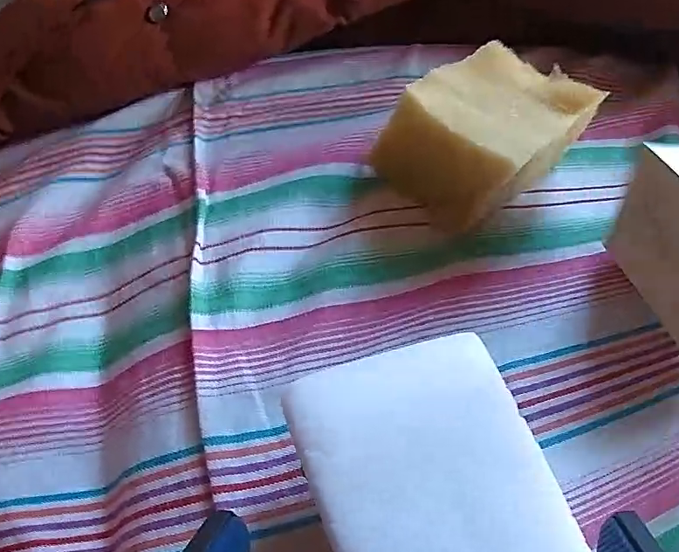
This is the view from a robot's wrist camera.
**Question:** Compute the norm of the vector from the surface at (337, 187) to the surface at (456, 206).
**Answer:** About 2.0 inches.

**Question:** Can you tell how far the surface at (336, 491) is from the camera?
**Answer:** About 4.6 inches.

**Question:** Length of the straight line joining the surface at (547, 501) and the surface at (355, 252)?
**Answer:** About 4.8 inches.

